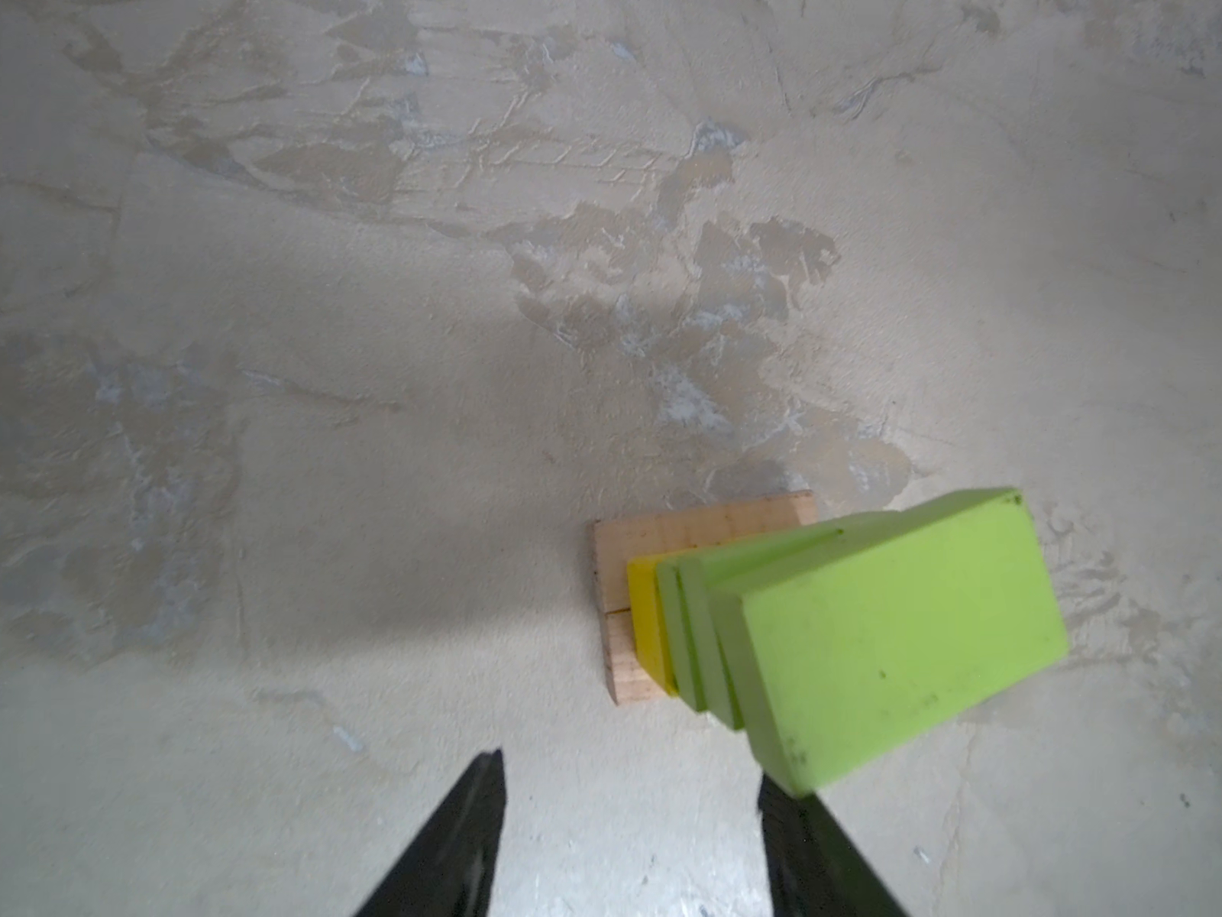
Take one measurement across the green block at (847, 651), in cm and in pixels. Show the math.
True span ≈ 6.2 cm
Edge pixels: (738, 699), (1044, 565)
Span in pixels = √((1044 - 738)² + (699 - 565)²) = 334 px
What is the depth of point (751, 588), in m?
0.084
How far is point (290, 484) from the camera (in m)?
0.150
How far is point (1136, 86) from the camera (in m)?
0.265
